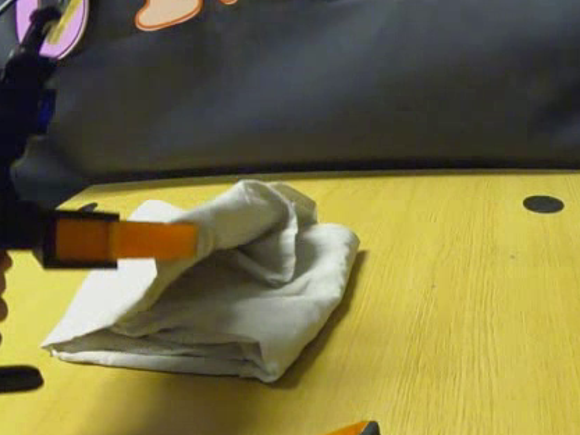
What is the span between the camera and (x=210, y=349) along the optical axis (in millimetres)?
364

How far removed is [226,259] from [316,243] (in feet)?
0.322

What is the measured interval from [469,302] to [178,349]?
27.0 centimetres

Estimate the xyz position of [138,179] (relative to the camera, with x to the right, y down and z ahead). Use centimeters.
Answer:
(-33.1, -8.9, 90.8)

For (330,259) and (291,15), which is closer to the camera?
(330,259)

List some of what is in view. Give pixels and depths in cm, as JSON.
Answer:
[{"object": "trousers", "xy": [205, 296], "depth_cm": 39.8}, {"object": "wooden worktop", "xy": [483, 359], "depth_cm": 29.7}]

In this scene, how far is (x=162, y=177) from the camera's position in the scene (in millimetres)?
895

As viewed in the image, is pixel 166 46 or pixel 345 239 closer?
pixel 345 239

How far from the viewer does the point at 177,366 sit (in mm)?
373

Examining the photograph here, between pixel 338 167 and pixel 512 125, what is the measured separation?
301 millimetres

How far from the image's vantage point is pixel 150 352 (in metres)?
0.392

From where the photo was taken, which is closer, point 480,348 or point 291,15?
point 480,348

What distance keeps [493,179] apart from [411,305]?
1.106ft

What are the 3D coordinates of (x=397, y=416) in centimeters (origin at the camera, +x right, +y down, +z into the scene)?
(6.3, 15.4, 27.1)

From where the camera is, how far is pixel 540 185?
56.0cm

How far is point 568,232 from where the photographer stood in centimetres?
43.2

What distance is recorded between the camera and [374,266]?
46.4 cm

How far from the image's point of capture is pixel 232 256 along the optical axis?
0.420 meters
